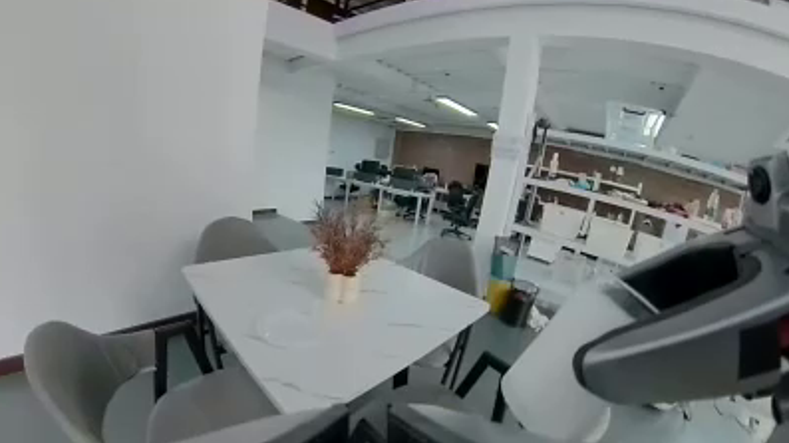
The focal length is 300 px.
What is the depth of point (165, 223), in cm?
150.5
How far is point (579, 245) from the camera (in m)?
2.131
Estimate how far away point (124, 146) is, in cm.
121.3
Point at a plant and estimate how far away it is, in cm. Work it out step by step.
Location: (348, 237)
Endpoints: (347, 203), (347, 275)
Span in the image = 275 - 203 = 72 px
Actual span ~ 17.9 cm
Distance = focal length * actual span / span in the image = 300 * 17.9 / 72 = 74.6 cm
